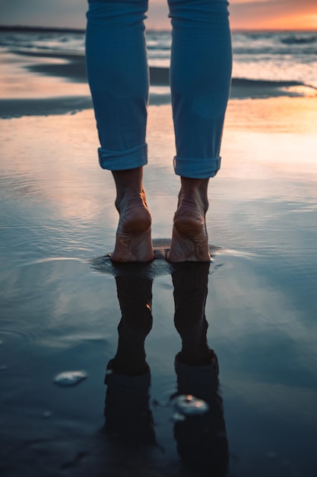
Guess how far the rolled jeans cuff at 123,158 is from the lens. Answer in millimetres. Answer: Approximately 2430 mm.
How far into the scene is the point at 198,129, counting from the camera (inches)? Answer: The camera is 94.5 in from the point at 198,129.
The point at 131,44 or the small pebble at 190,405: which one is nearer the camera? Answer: Closer: the small pebble at 190,405
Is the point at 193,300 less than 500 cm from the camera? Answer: yes
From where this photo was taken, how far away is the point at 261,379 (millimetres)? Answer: Its depth is about 1852 mm.
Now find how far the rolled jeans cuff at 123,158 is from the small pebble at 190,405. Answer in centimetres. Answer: ~85.2 cm
